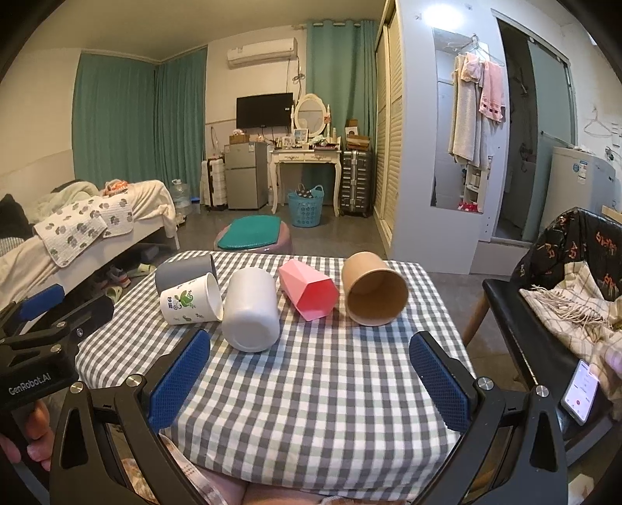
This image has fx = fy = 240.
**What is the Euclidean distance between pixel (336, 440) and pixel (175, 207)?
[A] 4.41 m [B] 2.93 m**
[B]

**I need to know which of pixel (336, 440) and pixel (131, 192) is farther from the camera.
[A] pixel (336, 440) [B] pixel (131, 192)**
[B]

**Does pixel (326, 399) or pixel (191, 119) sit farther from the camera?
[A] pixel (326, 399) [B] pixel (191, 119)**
[B]

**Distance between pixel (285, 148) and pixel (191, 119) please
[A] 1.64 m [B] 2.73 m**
[A]

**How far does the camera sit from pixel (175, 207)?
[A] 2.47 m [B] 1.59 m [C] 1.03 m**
[A]

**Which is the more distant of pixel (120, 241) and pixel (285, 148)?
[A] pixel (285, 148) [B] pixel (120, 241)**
[A]

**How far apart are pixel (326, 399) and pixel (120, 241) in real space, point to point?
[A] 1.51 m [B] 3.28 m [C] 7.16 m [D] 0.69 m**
[A]

